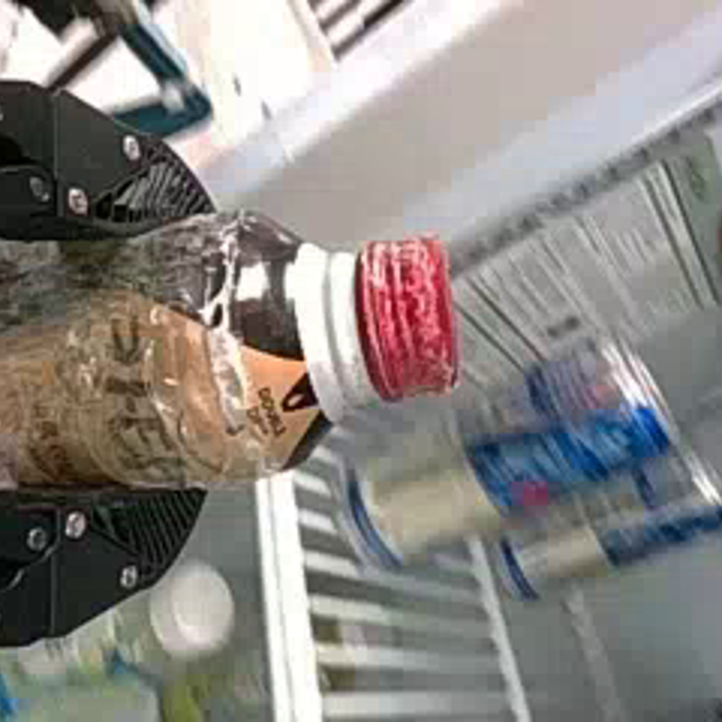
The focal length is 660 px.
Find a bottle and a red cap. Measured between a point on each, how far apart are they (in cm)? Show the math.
Bottle: at (154, 359), depth ≈ 12.0 cm
Red cap: at (404, 269), depth ≈ 11.9 cm
Difference in the image plane ≈ 4.9 cm
Depth difference = 12.0 − 11.9 = 0.1 cm
Distance = √(difference in the image plane² + depth difference²) = √(4.9² + 0.1²) = 4.9 cm
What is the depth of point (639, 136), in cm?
27.0
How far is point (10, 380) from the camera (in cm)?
12.9
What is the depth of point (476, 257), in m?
0.308
